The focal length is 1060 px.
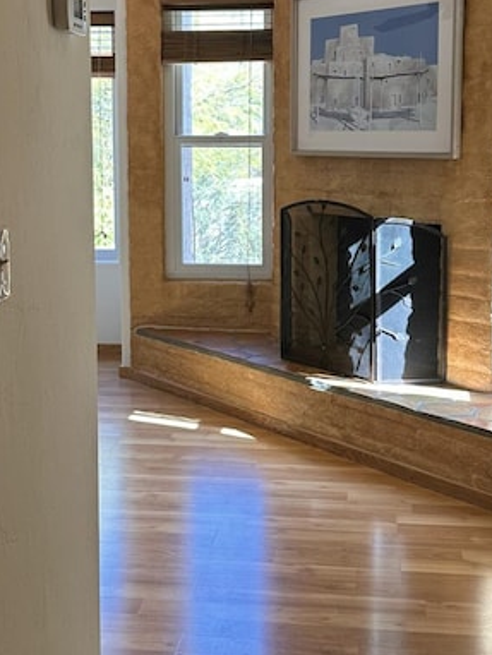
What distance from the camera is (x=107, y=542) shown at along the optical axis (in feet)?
12.4

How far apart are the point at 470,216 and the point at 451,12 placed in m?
0.86

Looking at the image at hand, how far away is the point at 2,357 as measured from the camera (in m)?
1.87

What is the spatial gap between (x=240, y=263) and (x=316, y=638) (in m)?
3.10

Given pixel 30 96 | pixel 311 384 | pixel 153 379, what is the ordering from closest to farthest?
pixel 30 96 → pixel 311 384 → pixel 153 379

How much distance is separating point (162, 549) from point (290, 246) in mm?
2091

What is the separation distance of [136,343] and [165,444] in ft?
3.97

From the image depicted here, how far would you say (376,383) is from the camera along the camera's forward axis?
15.6 ft

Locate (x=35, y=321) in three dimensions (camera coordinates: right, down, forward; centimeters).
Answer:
(-41, -1, 206)

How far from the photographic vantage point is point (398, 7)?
4.60 m

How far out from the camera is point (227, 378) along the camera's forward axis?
17.6ft

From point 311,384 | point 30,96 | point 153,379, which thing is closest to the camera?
point 30,96

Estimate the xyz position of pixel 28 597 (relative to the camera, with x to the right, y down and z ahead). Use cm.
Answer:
(-42, 52, 207)

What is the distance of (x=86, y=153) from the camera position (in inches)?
96.2

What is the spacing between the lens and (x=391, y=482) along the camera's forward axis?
14.5ft

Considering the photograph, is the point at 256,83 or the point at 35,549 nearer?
the point at 35,549

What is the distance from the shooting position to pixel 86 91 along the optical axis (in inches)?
94.1

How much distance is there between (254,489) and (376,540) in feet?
2.25

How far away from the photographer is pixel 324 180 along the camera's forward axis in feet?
17.0

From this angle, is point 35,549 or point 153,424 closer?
point 35,549

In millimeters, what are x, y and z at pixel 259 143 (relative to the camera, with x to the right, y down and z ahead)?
(75, -1018, 5780)

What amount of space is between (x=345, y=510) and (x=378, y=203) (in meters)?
1.52

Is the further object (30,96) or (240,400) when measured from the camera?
(240,400)
